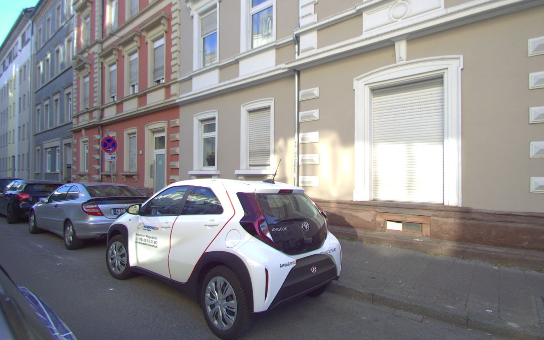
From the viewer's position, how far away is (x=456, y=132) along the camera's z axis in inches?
202

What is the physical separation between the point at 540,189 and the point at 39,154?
30.9 m

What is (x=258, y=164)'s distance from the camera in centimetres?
854

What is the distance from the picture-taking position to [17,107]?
93.3 ft

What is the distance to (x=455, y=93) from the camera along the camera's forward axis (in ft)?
16.8

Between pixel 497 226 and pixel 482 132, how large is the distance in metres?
1.54

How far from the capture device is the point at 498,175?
15.5 feet

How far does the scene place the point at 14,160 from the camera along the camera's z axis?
2863 centimetres

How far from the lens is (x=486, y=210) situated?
4768mm

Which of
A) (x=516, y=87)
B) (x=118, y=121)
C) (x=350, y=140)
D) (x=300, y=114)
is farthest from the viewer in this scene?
(x=118, y=121)

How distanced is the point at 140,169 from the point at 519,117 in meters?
12.7

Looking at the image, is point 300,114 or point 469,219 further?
point 300,114

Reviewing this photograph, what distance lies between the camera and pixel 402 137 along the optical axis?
233 inches

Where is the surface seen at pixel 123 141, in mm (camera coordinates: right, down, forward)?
(-6997, -1315, 13737)

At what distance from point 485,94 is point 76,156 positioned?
19.9 m

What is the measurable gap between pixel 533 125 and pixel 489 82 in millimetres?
945

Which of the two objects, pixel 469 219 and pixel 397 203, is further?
pixel 397 203

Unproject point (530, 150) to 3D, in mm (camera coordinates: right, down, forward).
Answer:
(4161, -283, 4479)

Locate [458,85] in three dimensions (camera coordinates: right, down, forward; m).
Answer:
(3.44, -1.47, 5.10)

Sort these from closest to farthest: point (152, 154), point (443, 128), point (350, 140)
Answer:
point (443, 128)
point (350, 140)
point (152, 154)

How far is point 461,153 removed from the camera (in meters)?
5.06

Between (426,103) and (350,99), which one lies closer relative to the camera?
(426,103)

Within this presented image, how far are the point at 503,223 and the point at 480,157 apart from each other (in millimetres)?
1099
